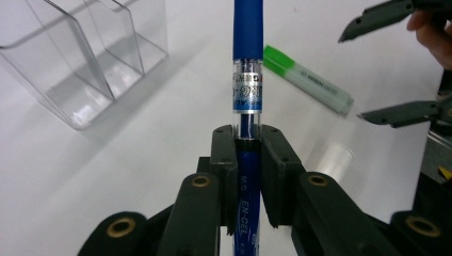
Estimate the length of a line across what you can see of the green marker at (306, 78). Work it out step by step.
True size ≈ 2.3 cm
Opposite edges: (301, 89), (311, 71)
Size in pixels = √((311 - 301)² + (89 - 71)²) = 21 px
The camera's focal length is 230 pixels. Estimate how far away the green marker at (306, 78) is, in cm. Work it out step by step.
Distance = focal length × true size / size in pixels = 230 × 2.3 / 21 = 25.2 cm
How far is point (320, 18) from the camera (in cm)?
33.9
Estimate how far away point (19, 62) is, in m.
0.13
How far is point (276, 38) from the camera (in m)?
0.30
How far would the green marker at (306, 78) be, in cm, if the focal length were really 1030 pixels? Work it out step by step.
Distance = focal length × true size / size in pixels = 1030 × 2.3 / 21 = 112.8 cm
